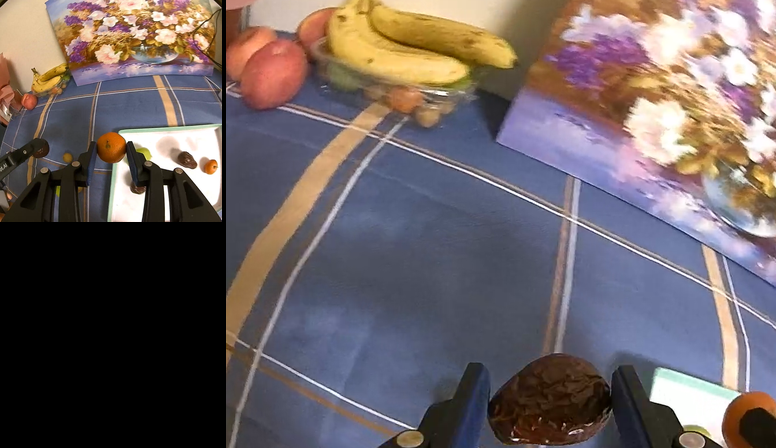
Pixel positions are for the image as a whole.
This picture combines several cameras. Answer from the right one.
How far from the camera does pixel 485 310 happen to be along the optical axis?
0.254 meters

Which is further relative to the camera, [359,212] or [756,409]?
[359,212]

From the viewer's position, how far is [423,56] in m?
0.323

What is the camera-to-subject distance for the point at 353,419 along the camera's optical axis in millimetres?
178

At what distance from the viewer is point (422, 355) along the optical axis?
0.716 feet

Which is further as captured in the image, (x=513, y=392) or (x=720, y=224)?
(x=720, y=224)

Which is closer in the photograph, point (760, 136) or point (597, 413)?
point (597, 413)

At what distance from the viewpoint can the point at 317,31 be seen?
1.046 ft

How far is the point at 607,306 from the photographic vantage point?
291 millimetres

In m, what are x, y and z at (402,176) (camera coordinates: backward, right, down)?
(-0.306, -0.088, -0.044)

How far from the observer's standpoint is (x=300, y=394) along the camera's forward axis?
17.5 cm

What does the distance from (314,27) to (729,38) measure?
17.33 inches

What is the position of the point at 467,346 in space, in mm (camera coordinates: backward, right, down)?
(-232, -24, 83)

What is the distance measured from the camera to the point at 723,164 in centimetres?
34.8

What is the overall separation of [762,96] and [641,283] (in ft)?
0.826

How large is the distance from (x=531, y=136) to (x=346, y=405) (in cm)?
30.3

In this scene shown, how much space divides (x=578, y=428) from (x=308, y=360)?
0.176m
